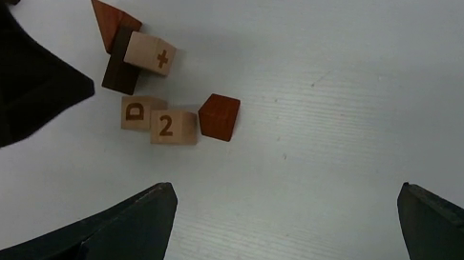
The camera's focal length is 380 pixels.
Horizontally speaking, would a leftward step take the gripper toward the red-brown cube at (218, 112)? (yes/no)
Yes.
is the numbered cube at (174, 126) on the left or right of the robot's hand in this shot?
left
